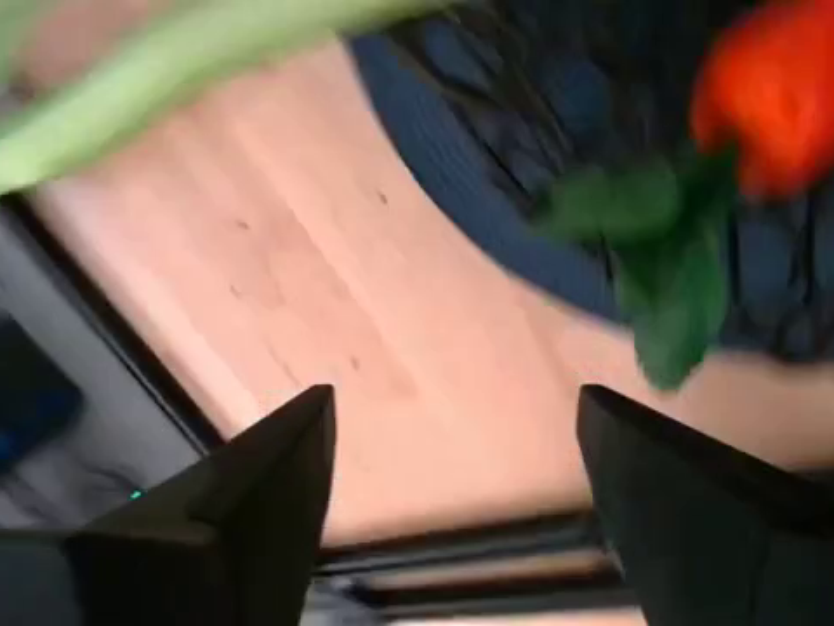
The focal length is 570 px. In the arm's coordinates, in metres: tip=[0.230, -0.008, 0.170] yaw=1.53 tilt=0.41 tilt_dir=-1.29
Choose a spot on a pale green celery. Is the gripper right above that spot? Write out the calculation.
Pale green celery: pixel (211, 37)
Spot straight below the gripper: (576, 192)
Offset right in the image ≈ -0.068 m
Offset up in the image ≈ 0.066 m
Image right, in the arm's axes = (cos(yaw), sin(yaw)) = (cos(1.53), sin(1.53)) = (0.041, 0.999)
Image up, in the arm's axes = (-sin(yaw), cos(yaw)) = (-0.999, 0.041)
Move = offset right × image right + offset up × image up = -0.068 × (0.041, 0.999) + 0.066 × (-0.999, 0.041) = (-0.069, -0.065) m
Goal = tip + move = (0.230, -0.008) + (-0.069, -0.065) = (0.161, -0.073) m
Length of the move = √((-0.069)² + (-0.065)²) = 0.095 m
Lined up (within 0.02 m)? 0.095 ≥ 0.02, so no
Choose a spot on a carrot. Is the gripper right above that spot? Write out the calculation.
Carrot: pixel (817, 70)
Spot straight below the gripper: (576, 192)
Offset right in the image ≈ 0.064 m
Offset up in the image ≈ 0.058 m
Image right, in the arm's axes = (cos(yaw), sin(yaw)) = (cos(1.53), sin(1.53)) = (0.041, 0.999)
Image up, in the arm's axes = (-sin(yaw), cos(yaw)) = (-0.999, 0.041)
Move = offset right × image right + offset up × image up = 0.064 × (0.041, 0.999) + 0.058 × (-0.999, 0.041) = (-0.055, 0.066) m
Goal = tip + move = (0.230, -0.008) + (-0.055, 0.066) = (0.175, 0.058) m
Length of the move = √((-0.055)² + 0.066²) = 0.086 m
Lined up (within 0.02 m)? 0.086 ≥ 0.02, so no
